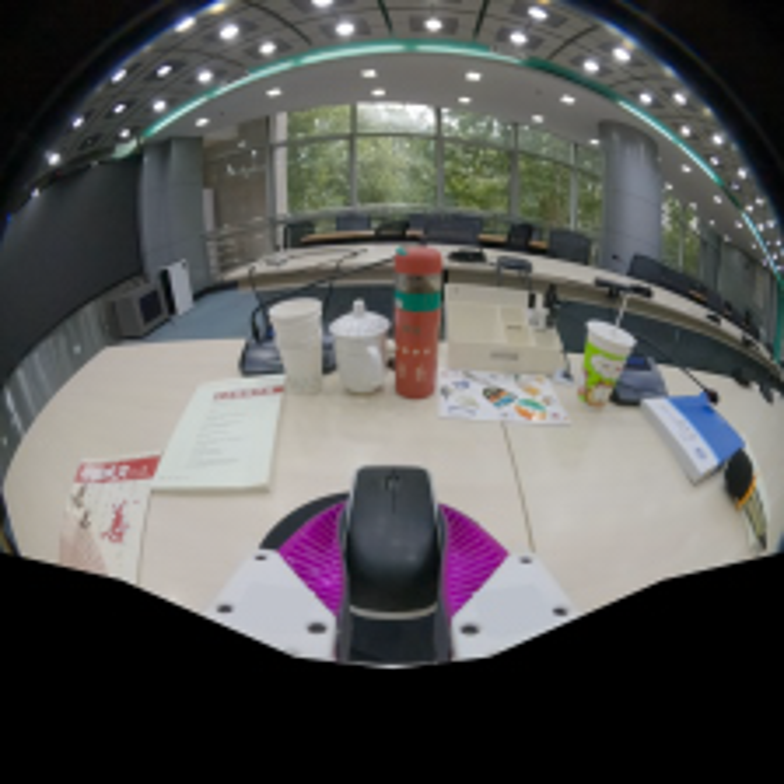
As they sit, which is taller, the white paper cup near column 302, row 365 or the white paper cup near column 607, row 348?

The white paper cup near column 607, row 348

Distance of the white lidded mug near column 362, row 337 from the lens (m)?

Approx. 0.418m

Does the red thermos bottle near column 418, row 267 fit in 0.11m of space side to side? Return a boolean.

True

